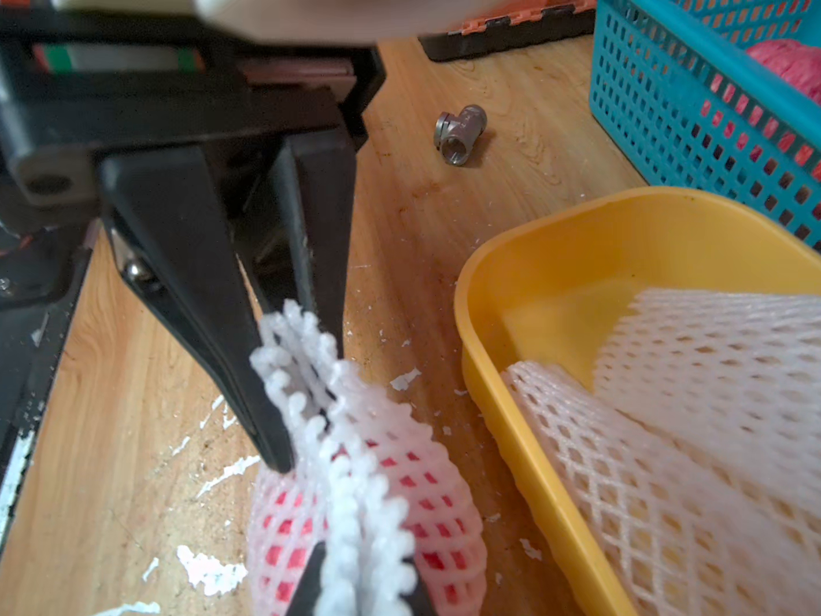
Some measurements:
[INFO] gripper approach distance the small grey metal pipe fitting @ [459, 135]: 29.6 centimetres
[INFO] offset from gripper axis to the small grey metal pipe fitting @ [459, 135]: 7.9 centimetres right, 8.5 centimetres up
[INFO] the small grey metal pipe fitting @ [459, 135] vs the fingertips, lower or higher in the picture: higher
